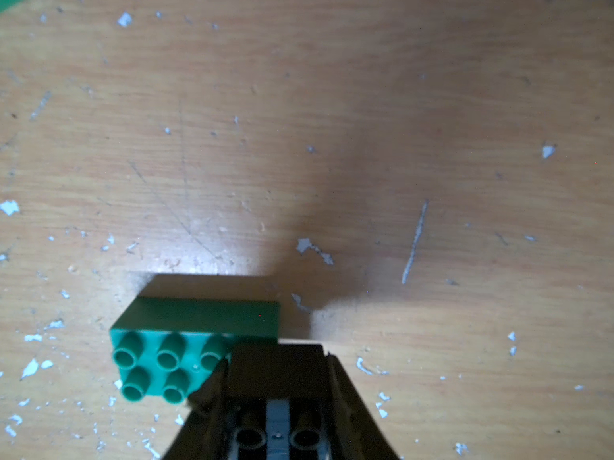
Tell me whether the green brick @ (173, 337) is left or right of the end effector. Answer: Left, as far as I can tell.
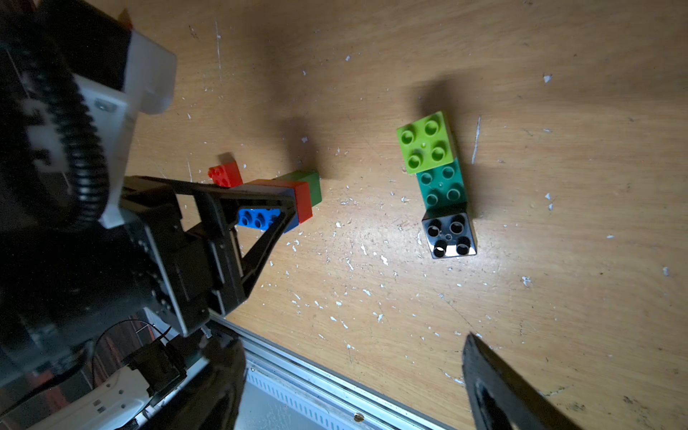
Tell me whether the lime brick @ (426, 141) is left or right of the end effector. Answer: Right, as far as I can tell.
